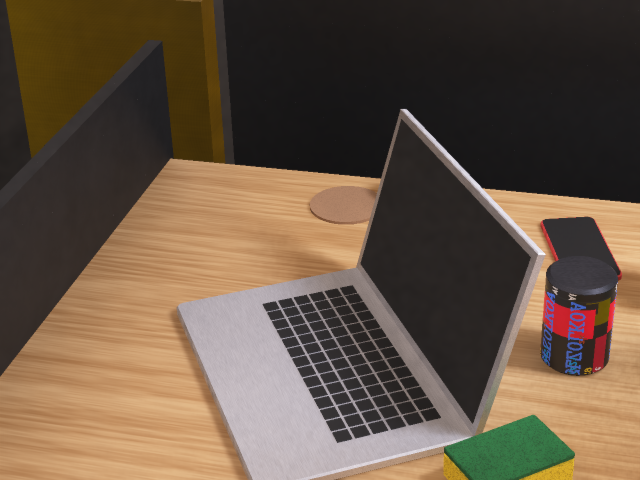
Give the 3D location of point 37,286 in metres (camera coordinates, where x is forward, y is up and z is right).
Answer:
(1.431, -0.053, -0.323)

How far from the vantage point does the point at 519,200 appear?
167.1 centimetres

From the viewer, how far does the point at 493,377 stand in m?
1.211

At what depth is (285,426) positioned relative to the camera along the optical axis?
4.136ft

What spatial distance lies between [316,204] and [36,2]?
1.048m

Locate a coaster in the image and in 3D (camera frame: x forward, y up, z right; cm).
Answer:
(343,205), at (166.4, 4.6, 3.1)

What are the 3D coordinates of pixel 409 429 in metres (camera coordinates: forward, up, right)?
(1.251, -0.189, 0.089)

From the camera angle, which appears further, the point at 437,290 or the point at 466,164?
the point at 466,164

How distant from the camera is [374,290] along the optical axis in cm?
146.7

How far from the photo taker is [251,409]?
50.61 inches

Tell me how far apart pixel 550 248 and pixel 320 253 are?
286 mm

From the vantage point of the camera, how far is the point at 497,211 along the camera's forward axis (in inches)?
48.10

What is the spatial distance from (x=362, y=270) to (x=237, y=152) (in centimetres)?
71.0

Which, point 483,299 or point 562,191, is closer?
point 483,299

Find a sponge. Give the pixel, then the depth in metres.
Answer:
(511, 454), 1.180 metres

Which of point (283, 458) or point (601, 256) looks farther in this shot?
point (601, 256)

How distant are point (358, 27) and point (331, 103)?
144mm

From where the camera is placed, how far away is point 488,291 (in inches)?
48.34

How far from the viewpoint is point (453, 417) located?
1.265 metres
